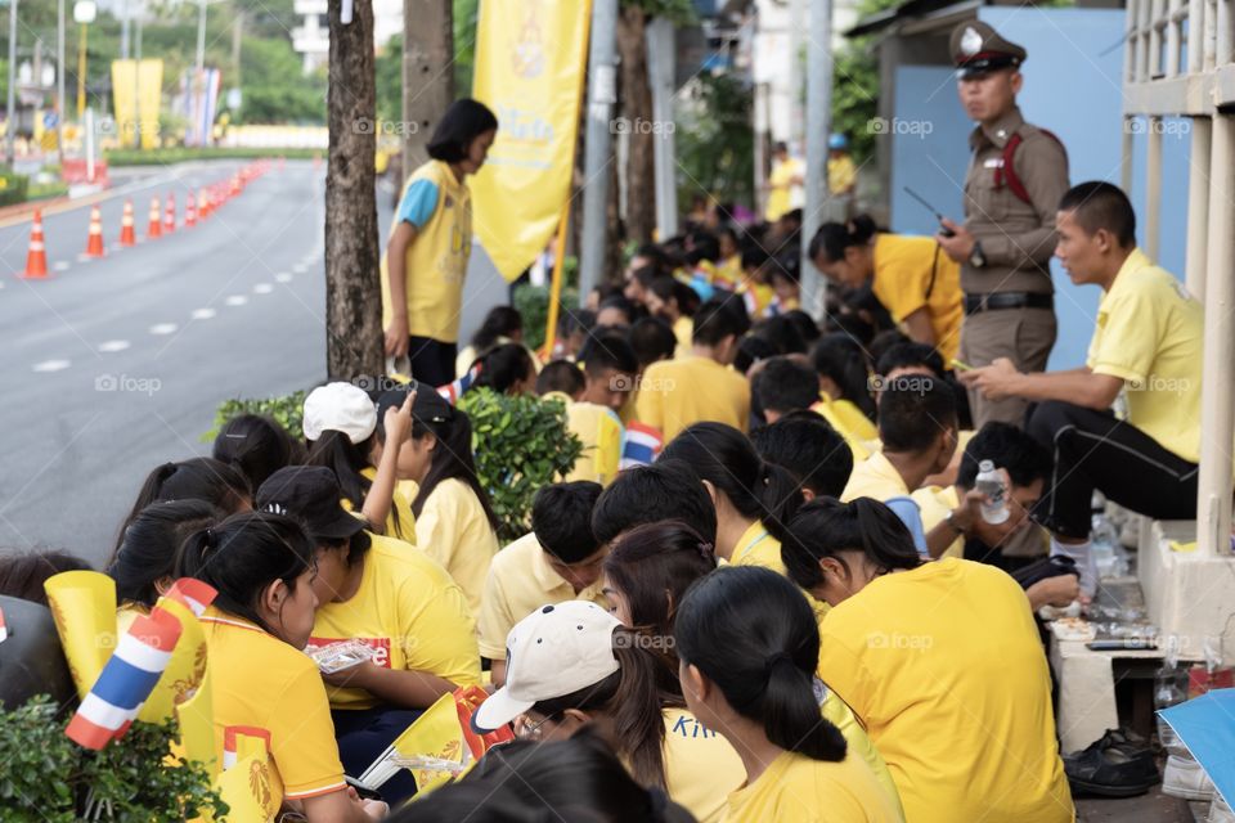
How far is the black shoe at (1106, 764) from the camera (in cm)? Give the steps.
Edge pixels: (1064, 764), (1157, 764)
Actual size across the view ≈ 28.8 cm
Apparent size = 1157 − 1064 = 93 px
Focal length ≈ 1710 px
Depth = focal length × actual size ÷ apparent size = 1710 × 28.8 ÷ 93 = 529.5 cm
